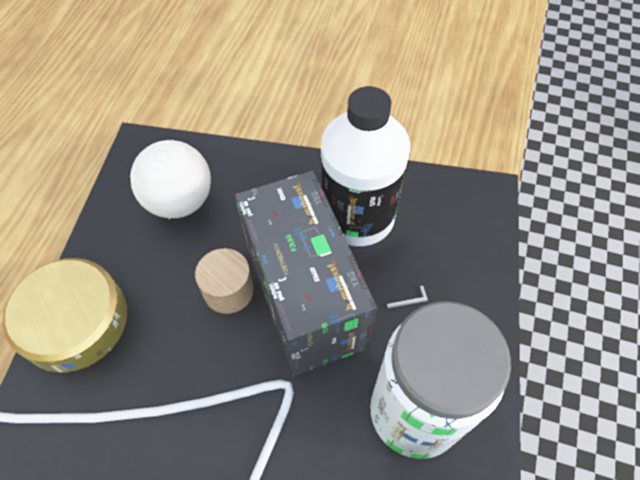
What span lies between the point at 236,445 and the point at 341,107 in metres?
0.34

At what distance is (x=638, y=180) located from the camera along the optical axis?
1.58m

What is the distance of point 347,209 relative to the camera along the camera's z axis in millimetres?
433

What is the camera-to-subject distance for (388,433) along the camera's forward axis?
0.37 meters

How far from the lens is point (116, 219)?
1.622ft

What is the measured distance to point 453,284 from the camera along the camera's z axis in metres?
0.46

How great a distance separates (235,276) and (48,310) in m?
0.14

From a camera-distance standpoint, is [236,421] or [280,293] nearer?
[280,293]

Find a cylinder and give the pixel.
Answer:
(225, 280)

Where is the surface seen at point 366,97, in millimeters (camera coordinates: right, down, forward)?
(32, -97, 375)

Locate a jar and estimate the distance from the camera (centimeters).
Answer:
(438, 378), 28.5 centimeters

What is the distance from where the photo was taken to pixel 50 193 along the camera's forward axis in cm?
51.3

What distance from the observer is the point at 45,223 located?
49.6 cm

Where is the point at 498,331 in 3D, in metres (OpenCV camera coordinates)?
(0.097, 0.050, 0.298)

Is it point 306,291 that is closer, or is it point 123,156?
point 306,291

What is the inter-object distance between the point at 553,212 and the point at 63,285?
139.5 centimetres

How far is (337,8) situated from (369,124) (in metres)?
0.33

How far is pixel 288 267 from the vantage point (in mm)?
377
